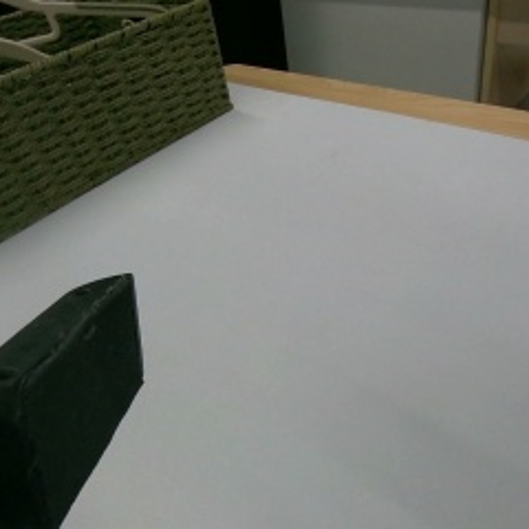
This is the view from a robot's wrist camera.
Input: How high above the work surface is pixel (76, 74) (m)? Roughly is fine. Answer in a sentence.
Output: Its height is 0.10 m.
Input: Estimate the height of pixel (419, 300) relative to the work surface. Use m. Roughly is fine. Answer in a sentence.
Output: Its height is 0.00 m.
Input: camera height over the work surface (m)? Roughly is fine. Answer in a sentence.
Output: The camera is at 0.22 m.
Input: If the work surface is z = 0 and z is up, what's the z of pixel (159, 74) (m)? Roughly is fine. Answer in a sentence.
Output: Its height is 0.07 m.
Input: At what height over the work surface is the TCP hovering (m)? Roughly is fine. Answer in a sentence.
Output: I'd estimate 0.14 m.
